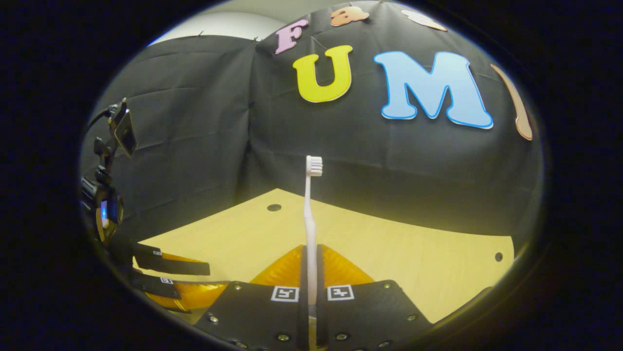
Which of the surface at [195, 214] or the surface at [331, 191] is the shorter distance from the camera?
surface at [331, 191]

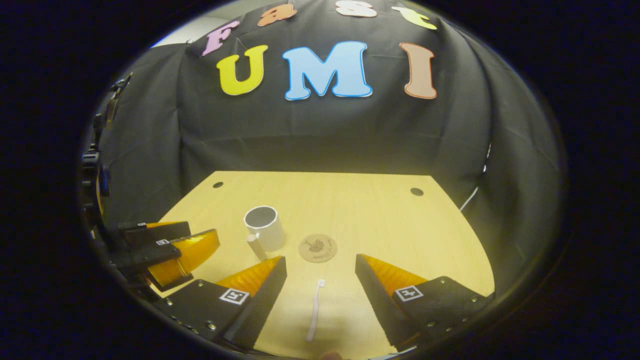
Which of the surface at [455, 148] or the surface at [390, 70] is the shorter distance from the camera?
surface at [390, 70]

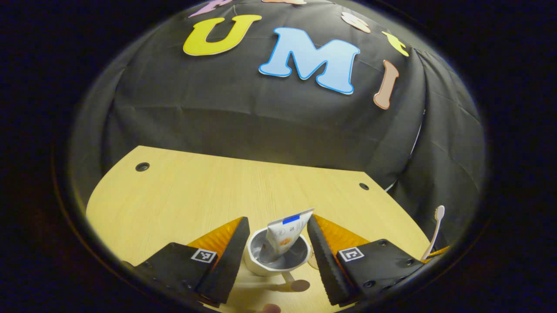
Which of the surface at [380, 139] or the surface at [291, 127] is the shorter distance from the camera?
surface at [291, 127]

